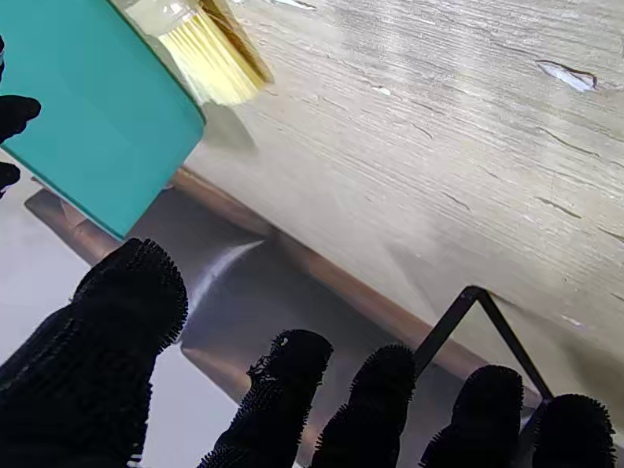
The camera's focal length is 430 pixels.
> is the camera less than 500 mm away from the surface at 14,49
Yes.
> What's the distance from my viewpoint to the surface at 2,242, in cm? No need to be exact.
Maybe 71 cm.
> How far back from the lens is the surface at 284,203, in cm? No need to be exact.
Somewhere near 51 cm.
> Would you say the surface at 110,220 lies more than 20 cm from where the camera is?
Yes.
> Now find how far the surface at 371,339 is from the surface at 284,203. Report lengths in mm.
It's about 192 mm.
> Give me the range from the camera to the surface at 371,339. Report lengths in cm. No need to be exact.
About 51 cm.
